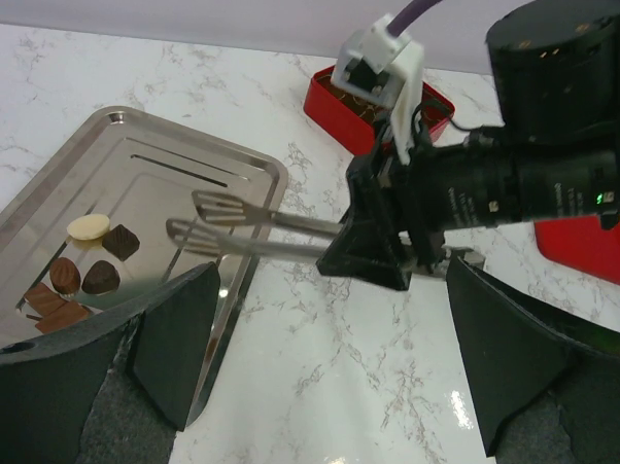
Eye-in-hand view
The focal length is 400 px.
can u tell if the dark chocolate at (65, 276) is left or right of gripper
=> left
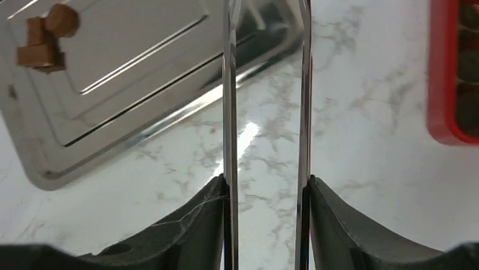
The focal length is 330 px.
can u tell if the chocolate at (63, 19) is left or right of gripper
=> left
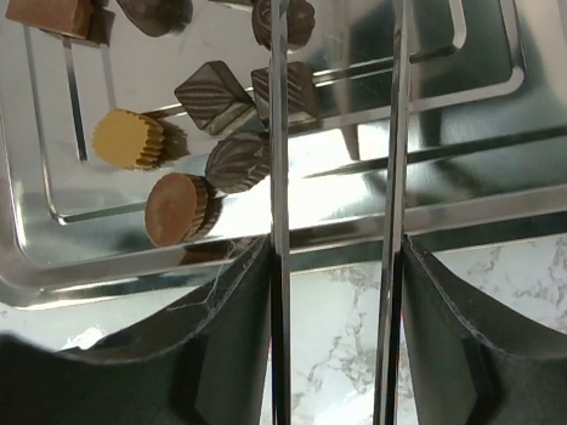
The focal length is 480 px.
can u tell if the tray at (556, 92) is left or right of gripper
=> right
